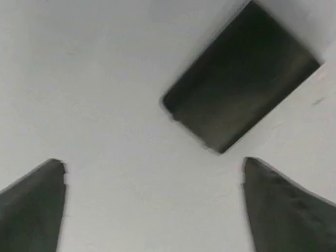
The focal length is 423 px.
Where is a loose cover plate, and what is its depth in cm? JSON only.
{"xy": [241, 75], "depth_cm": 18.2}
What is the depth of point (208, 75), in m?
0.185
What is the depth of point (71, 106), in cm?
20.6
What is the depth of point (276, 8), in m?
0.174
